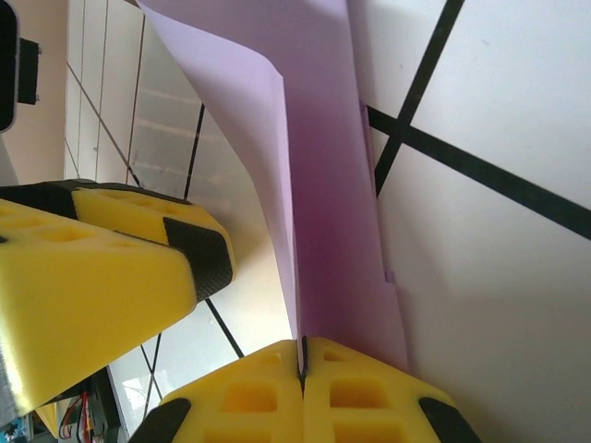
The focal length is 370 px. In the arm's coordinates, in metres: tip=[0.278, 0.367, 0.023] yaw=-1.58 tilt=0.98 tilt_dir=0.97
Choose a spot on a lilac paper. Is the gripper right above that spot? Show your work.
Lilac paper: at (292, 126)
Where the gripper would land: (336, 350)
Error right in the picture ≈ -0.007 m
Error up in the picture ≈ 0.062 m
Picture right, in the arm's axes = (cos(yaw), sin(yaw)) = (cos(-1.58), sin(-1.58)) = (-0.009, -1.000)
Picture up, in the arm's axes = (-sin(yaw), cos(yaw)) = (1.000, -0.009)
Move = error right × picture right + error up × picture up = -0.007 × (-0.009, -1.000) + 0.062 × (1.000, -0.009) = (0.062, 0.006) m
Goal = tip + move = (0.278, 0.367) + (0.062, 0.006) = (0.340, 0.373) m
Distance to move = √(0.062² + 0.006²) = 0.062 m
Lined up (within 0.02 m)? 0.062 ≥ 0.02, so no
